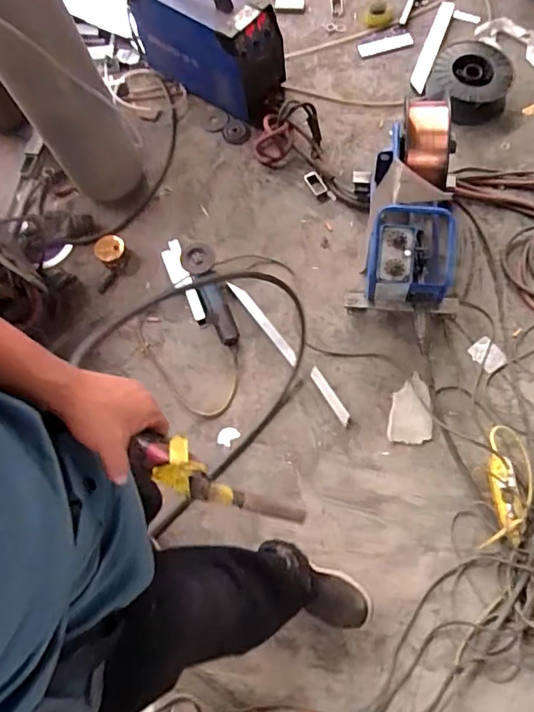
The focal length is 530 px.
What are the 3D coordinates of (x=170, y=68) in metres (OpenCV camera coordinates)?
(-0.307, -0.915, 1.626)

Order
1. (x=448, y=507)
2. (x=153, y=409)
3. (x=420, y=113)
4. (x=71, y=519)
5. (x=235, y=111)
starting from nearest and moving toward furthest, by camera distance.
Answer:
(x=71, y=519)
(x=153, y=409)
(x=420, y=113)
(x=448, y=507)
(x=235, y=111)

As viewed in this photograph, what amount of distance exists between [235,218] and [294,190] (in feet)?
0.650

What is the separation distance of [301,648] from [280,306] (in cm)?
79.0

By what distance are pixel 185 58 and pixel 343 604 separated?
1499mm

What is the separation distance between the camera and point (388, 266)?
118.5 centimetres

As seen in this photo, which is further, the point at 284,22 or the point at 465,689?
the point at 284,22

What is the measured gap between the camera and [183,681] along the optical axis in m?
1.168

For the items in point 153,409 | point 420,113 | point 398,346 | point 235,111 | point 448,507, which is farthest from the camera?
point 235,111

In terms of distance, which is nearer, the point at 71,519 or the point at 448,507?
the point at 71,519

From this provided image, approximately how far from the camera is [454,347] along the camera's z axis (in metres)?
1.359

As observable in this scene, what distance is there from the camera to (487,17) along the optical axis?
1679 mm

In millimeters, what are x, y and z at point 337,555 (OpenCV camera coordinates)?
(165, 450, 1259)

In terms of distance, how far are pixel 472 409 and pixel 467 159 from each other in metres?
0.777

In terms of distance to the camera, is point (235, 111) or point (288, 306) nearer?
point (288, 306)

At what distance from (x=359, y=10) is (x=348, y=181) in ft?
2.272

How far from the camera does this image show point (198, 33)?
139.1 centimetres

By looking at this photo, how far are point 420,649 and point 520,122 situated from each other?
147.5 centimetres

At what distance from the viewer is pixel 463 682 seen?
3.809 feet

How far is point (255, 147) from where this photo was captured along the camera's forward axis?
1.553 meters

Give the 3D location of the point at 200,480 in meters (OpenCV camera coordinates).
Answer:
(-0.062, 0.117, 0.535)

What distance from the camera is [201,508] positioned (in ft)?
4.378

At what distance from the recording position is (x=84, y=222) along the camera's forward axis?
5.115 feet
